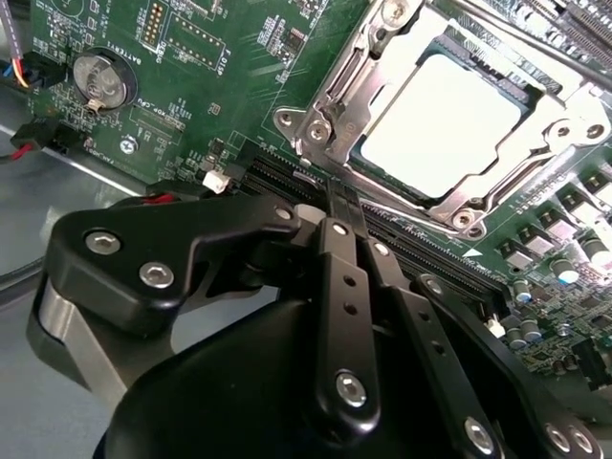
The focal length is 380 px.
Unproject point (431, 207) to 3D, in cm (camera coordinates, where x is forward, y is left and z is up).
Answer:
(15.3, -5.1, 0.8)

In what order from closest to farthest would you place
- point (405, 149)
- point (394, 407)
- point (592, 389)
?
1. point (394, 407)
2. point (405, 149)
3. point (592, 389)

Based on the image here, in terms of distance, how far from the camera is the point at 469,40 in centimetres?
11.6

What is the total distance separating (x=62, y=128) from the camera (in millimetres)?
158

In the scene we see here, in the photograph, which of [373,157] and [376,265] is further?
[373,157]

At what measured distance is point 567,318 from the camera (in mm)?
191

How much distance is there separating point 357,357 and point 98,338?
47 millimetres

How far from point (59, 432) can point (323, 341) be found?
0.085 meters

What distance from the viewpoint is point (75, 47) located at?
0.138 metres

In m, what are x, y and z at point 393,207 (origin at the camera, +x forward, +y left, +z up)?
(0.161, -0.038, 0.008)

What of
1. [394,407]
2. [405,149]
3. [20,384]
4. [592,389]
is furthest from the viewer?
[592,389]

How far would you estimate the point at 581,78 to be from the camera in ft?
0.392

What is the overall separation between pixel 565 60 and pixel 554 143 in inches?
1.06

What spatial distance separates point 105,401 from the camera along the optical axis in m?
0.065

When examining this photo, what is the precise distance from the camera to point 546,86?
122 millimetres

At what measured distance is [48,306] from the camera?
7.3cm

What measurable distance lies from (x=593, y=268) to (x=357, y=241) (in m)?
0.119

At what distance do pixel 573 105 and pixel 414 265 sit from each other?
0.087 meters

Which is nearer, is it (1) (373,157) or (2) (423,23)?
(2) (423,23)

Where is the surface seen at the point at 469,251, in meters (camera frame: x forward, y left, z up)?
(0.172, -0.075, -0.011)

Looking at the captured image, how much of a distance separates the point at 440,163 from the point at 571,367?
0.156 metres

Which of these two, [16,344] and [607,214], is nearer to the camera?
[16,344]

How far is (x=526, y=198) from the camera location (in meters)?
0.151
